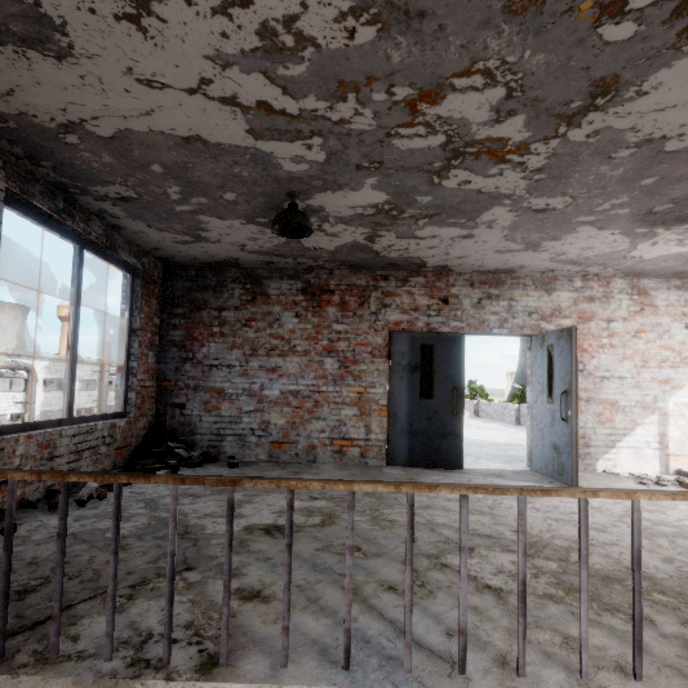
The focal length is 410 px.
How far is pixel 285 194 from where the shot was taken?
4.31 meters

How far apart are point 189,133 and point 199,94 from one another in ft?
1.63

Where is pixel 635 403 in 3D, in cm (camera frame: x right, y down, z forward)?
(473, 99, 685)

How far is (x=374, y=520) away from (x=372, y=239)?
350 cm

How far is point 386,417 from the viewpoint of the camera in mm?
6715

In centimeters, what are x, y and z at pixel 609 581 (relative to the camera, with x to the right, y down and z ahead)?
(177, 159, 275)

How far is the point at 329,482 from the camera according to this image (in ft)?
5.91

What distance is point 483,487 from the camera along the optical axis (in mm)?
1815

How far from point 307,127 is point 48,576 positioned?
3557mm

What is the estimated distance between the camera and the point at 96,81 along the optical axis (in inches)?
109

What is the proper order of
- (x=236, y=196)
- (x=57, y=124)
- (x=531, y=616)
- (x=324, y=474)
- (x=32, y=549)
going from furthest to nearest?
(x=324, y=474) → (x=236, y=196) → (x=57, y=124) → (x=32, y=549) → (x=531, y=616)

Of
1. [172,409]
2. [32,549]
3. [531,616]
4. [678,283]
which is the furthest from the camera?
[678,283]

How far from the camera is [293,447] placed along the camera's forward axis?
21.7 feet

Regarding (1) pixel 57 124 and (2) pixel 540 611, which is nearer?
(2) pixel 540 611

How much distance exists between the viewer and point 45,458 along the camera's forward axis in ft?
13.3

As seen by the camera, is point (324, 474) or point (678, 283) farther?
point (678, 283)

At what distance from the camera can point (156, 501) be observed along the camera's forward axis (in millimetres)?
4146

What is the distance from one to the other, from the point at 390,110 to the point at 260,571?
10.8 feet

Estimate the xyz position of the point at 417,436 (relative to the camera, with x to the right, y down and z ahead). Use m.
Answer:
(1.17, 1.51, 6.61)

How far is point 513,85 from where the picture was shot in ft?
9.10

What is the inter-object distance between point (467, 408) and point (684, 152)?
19333 millimetres

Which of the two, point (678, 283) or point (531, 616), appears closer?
point (531, 616)

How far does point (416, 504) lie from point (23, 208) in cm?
494
